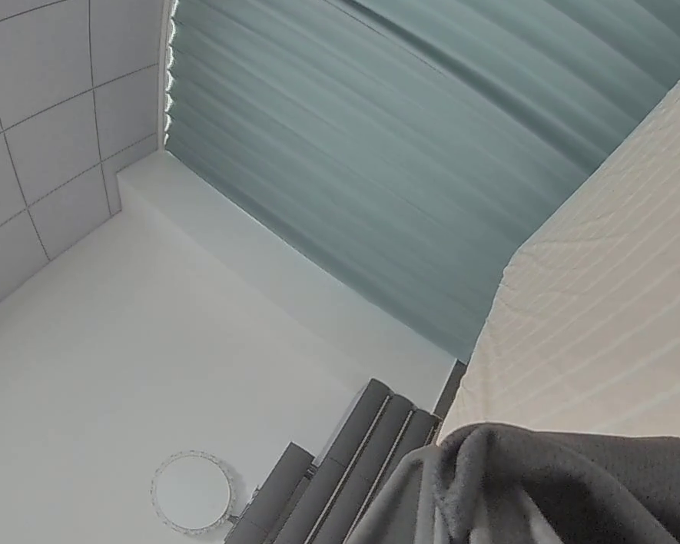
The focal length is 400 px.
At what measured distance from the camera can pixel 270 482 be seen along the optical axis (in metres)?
2.118

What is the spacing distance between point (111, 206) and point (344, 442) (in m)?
2.516

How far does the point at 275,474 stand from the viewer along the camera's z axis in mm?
2145

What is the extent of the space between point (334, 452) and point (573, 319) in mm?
1900

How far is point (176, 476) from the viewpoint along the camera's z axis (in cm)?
229.3

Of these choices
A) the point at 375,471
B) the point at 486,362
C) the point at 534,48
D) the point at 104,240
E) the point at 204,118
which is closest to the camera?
the point at 486,362

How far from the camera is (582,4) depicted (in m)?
1.111

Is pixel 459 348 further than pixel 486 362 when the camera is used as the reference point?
Yes

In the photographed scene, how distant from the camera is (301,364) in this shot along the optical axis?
284.3 centimetres

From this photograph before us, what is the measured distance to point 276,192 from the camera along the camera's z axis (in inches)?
106.75

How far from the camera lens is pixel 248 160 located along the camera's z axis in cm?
266.5

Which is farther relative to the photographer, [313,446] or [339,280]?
[339,280]

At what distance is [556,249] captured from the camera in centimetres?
111.5

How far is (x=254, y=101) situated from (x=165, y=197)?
1082 millimetres

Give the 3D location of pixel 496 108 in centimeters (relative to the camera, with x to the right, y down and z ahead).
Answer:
(66.0, -71.4, 154.9)

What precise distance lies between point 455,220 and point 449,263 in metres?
0.320

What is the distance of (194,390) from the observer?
102.61 inches

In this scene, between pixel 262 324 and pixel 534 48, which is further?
pixel 262 324

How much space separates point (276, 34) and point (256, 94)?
1.367ft

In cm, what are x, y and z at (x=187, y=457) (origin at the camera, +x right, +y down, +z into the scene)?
(-97.7, 112.9, 236.3)

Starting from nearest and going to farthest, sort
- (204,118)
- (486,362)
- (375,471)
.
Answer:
(486,362) → (375,471) → (204,118)

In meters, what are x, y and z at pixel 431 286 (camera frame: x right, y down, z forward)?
(0.575, 0.099, 2.487)

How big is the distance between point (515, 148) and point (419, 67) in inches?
23.09
